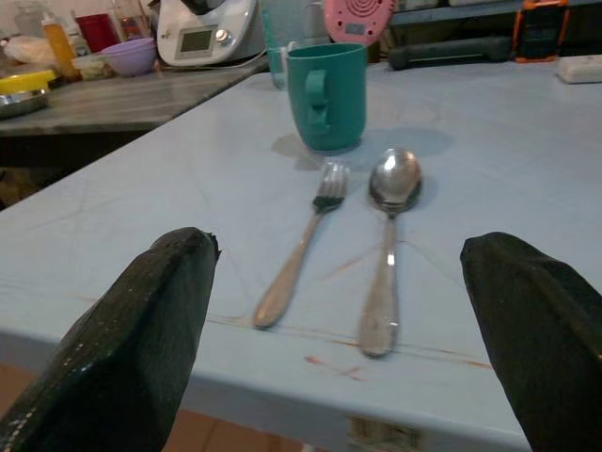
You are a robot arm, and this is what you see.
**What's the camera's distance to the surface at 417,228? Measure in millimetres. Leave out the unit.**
254

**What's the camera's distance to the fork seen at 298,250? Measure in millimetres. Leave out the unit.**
248

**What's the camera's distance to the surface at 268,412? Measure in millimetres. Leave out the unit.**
174

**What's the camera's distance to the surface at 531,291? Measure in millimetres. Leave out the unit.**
71

